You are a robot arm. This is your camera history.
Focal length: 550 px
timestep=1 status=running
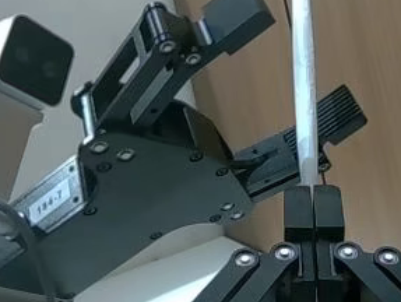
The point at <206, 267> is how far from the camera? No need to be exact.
81 cm

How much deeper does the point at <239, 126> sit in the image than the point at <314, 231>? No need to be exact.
60 cm

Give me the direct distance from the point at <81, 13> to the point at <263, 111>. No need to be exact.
32 cm

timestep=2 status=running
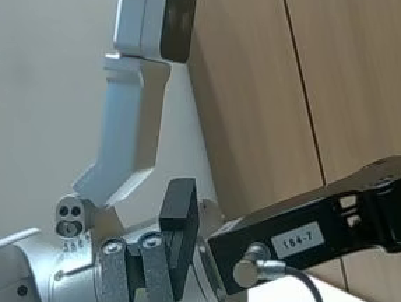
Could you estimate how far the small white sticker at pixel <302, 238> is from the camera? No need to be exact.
24 cm

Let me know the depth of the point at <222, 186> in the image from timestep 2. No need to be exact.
86 cm

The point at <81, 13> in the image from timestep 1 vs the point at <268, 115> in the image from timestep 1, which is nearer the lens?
The point at <268, 115> in the image from timestep 1

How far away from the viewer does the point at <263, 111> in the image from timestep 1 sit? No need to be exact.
68 cm

